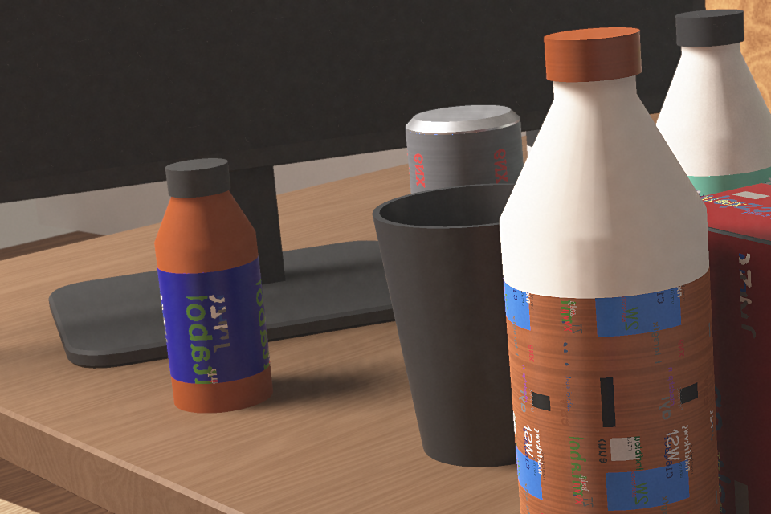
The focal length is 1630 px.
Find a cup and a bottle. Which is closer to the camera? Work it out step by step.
Cup: pixel (452, 318), depth ≈ 66.3 cm
Bottle: pixel (211, 293), depth ≈ 77.1 cm
Depths: 66.3 < 77.1
Closer: cup
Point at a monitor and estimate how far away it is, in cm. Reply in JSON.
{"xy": [261, 113], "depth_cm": 94.8}
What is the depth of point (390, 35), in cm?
96.0
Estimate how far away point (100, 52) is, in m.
0.92
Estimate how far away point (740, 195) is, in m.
0.59
